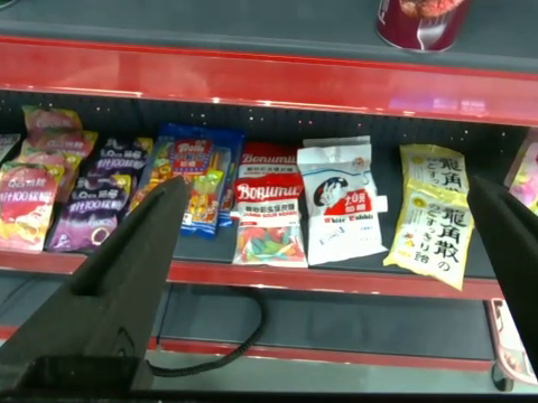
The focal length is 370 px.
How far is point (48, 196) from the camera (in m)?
0.659
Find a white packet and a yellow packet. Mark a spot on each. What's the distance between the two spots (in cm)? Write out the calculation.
White packet: at (340, 186), depth ≈ 66.8 cm
Yellow packet: at (435, 227), depth ≈ 66.1 cm
Offset across the image ≈ 18.5 cm
Depth offset = 66.8 − 66.1 = 0.7 cm
Distance = √(offset across the image² + depth offset²) = √(18.5² + 0.7²) = 18.5 cm
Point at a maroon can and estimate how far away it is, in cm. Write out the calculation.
Location: (417, 22)
Opposite edges: (377, 25), (460, 25)
Apparent span = 460 − 377 = 83 px
Real span ≈ 6.1 cm
Distance from the camera = focal length × real span / apparent span = 370 × 6.1 / 83 = 27.2 cm
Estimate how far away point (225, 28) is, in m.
0.295
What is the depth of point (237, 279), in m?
0.634
